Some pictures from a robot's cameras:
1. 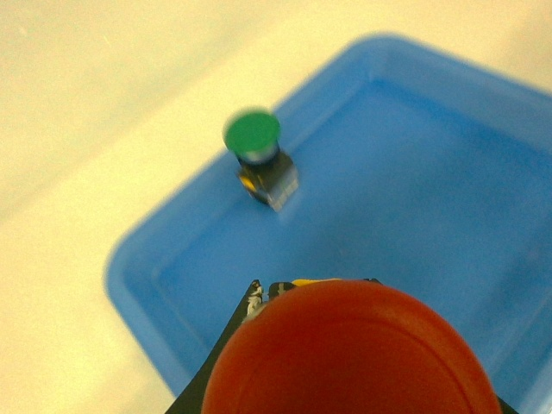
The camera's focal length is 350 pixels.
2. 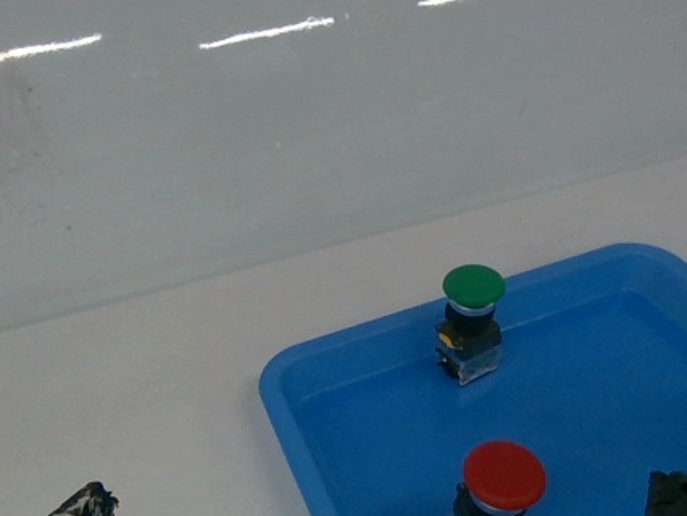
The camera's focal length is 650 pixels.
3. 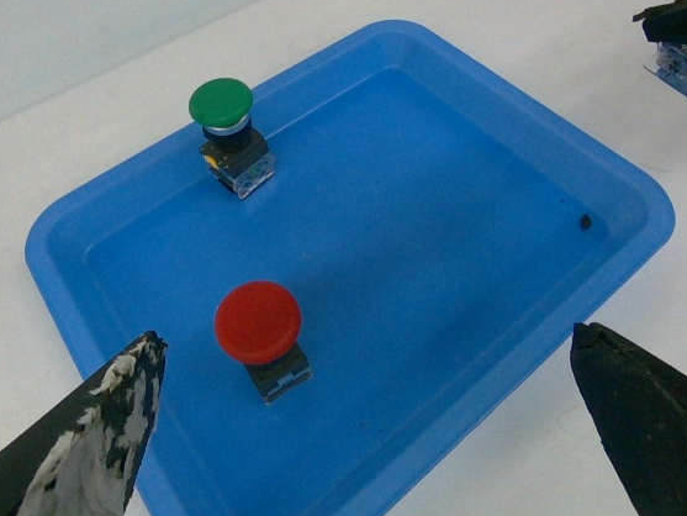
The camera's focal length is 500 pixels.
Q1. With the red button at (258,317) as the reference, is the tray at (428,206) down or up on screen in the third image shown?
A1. up

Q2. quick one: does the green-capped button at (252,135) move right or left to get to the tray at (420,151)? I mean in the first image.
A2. right

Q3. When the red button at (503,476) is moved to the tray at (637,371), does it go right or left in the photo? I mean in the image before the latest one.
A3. right

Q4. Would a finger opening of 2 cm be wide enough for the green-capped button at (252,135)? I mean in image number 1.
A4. no

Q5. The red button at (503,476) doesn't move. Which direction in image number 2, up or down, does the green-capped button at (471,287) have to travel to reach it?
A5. down

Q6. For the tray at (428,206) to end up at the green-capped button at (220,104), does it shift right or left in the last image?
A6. left

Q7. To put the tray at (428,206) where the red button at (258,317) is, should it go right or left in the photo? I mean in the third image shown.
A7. left

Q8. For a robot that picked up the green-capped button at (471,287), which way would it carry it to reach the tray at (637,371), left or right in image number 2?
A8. right

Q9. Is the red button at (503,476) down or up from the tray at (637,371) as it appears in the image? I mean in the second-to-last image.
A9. down

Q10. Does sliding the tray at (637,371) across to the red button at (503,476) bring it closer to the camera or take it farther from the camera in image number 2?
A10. closer

